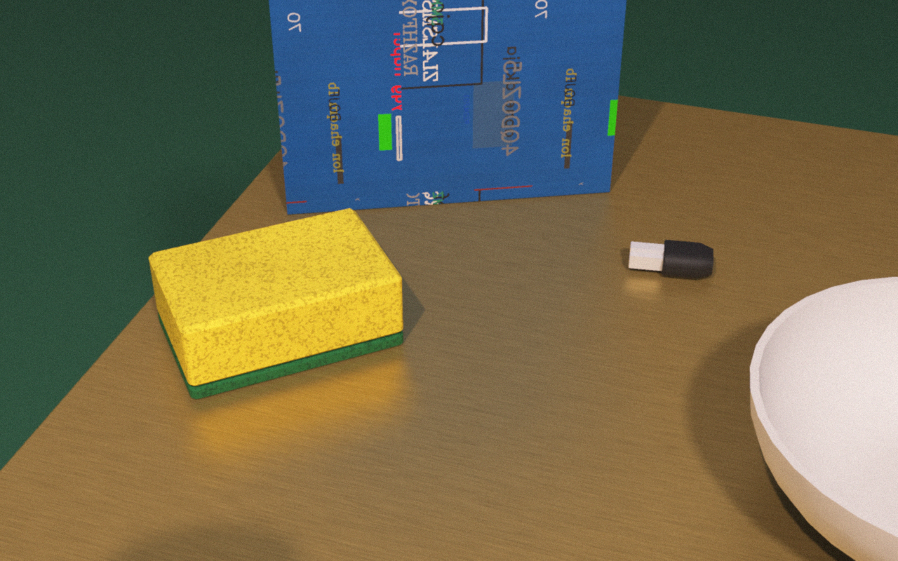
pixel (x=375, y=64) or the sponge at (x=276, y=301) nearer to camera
The sponge at (x=276, y=301).
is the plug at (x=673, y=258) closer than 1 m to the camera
Yes.
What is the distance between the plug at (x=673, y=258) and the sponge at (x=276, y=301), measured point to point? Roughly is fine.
0.18 m.
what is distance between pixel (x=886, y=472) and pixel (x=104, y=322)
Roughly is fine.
1.29 m.
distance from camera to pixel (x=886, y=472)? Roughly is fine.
0.46 m.
